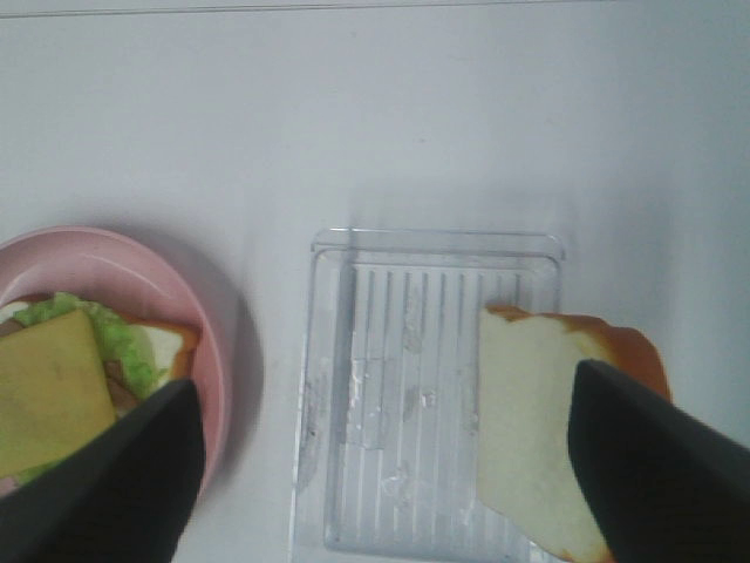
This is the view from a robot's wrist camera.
If the cheese at pixel (55, 405) is tapped gently on its left side as the camera sees it, so it shifts a bit, are the bread slice at pixel (530, 352) and the cheese at pixel (55, 405) further apart or closer together afterwards?
A: further apart
B: closer together
B
Counting items across the picture from one side, which side, right or left, should you count from for the cheese at pixel (55, 405) to be counted after the bread slice at pixel (530, 352)?
A: right
B: left
A
Would the left arm have the shorter reach to the pink plate at pixel (97, 264), if arms stood at the photo's left and right edges?
A: yes
B: no
A
